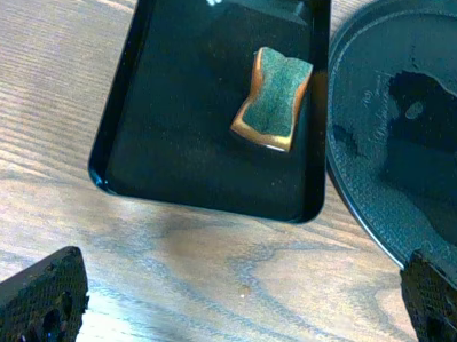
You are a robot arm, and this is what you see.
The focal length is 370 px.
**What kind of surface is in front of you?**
It is a light brown surface with a wood-grain pattern.

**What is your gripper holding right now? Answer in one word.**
Nothing

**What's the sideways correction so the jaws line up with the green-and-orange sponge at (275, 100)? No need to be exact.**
right by 27 mm

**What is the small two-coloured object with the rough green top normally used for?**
It is a sponge normally used for scrubbing and cleaning dishes or surfaces.

